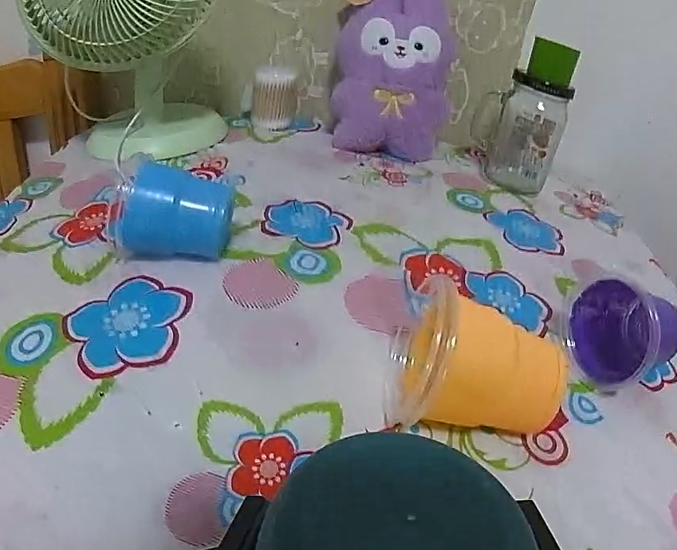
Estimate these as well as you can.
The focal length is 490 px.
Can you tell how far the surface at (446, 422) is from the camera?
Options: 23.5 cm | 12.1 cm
23.5 cm
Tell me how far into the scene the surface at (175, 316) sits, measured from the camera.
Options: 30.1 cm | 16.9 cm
30.1 cm
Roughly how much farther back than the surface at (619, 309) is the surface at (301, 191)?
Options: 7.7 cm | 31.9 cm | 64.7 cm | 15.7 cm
15.7 cm
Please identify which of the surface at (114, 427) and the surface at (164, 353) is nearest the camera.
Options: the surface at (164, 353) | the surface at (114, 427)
the surface at (114, 427)
